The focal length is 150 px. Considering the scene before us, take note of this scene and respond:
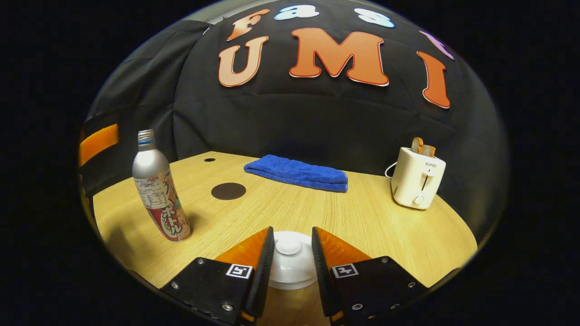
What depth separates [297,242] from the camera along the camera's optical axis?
0.14 m

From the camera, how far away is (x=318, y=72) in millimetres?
447

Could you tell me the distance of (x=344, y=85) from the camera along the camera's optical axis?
0.45m

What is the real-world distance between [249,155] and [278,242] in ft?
2.11

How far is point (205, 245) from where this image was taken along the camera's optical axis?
0.18 meters

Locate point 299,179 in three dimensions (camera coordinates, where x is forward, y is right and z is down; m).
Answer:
(0.485, 0.030, 0.047)

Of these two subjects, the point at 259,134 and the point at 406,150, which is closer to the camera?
the point at 406,150

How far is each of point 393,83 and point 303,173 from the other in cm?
53.6

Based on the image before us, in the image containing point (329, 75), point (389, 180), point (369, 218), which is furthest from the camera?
point (389, 180)

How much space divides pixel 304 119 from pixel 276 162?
0.23m

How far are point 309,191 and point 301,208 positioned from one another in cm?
11.1

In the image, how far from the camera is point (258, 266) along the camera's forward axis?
7.7cm

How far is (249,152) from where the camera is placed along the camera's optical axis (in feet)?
2.37

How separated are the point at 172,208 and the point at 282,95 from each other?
57.5 centimetres

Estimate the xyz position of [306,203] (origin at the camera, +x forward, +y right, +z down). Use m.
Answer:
(0.369, 0.042, 0.108)

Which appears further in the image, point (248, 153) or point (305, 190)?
point (248, 153)

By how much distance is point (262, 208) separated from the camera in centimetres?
32.9

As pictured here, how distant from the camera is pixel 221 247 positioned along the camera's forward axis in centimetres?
18.7

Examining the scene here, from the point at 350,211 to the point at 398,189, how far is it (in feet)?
0.62

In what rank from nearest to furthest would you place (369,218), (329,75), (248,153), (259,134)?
(369,218)
(329,75)
(259,134)
(248,153)

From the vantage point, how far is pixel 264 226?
0.867 ft

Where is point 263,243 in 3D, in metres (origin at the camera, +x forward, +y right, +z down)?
(0.111, -0.024, 0.078)

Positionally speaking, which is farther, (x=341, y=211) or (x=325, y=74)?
(x=325, y=74)
